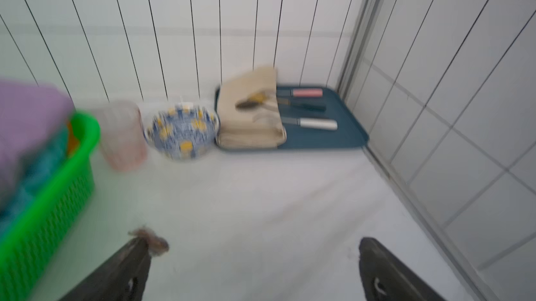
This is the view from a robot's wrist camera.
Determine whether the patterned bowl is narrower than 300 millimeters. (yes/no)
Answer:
yes
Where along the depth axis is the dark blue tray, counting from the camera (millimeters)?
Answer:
454
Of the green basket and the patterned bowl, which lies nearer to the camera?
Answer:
green basket
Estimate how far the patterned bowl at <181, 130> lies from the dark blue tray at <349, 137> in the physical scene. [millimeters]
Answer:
337
